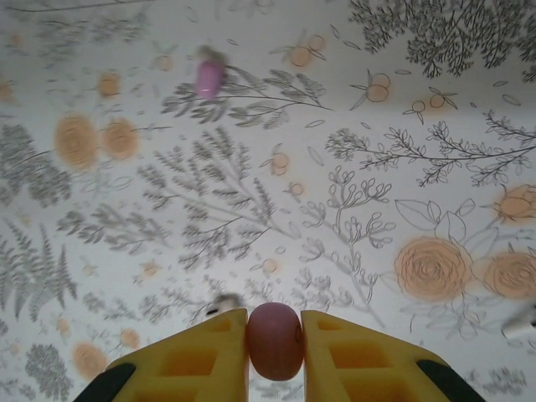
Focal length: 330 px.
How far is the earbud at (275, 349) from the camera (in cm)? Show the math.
True size ≈ 1.9 cm
Opposite edges: (275, 302), (275, 380)
Size in pixels = 380 − 302 = 78 px
Distance = focal length × true size / size in pixels = 330 × 1.9 / 78 = 8.0 cm
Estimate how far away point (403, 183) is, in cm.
18.1
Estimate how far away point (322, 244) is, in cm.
20.2
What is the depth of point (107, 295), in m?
0.27
